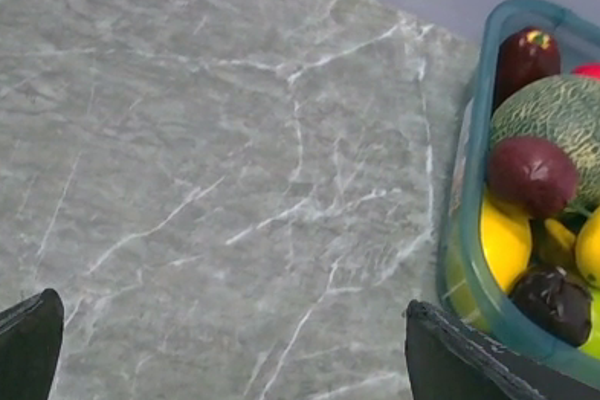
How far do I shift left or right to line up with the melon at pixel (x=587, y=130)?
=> right by 0.249 m
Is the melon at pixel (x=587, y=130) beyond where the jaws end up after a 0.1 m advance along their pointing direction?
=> yep
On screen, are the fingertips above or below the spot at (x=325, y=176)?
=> below
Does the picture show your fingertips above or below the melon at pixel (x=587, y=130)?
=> below
